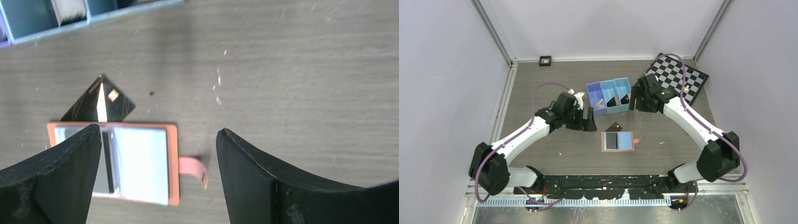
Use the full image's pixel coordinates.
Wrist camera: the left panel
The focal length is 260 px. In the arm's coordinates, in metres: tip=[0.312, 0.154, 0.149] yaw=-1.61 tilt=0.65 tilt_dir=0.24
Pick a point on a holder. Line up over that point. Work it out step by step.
Holder: pixel (144, 162)
Where the gripper would land: (187, 85)
Gap right in the image ≈ -0.046 m
Gap up in the image ≈ -0.094 m
Image right, in the arm's axes = (cos(yaw), sin(yaw)) = (cos(-1.61), sin(-1.61)) = (-0.039, -0.999)
Image up, in the arm's axes = (-sin(yaw), cos(yaw)) = (0.999, -0.039)
Move = gap right × image right + gap up × image up = -0.046 × (-0.039, -0.999) + (-0.094) × (0.999, -0.039) = (-0.092, 0.050) m
Target = tip + move = (0.312, 0.154) + (-0.092, 0.050) = (0.220, 0.204) m
Distance to move = √((-0.092)² + 0.050²) = 0.105 m
Already lined up (within 0.02 m)? 0.105 ≥ 0.02, so no
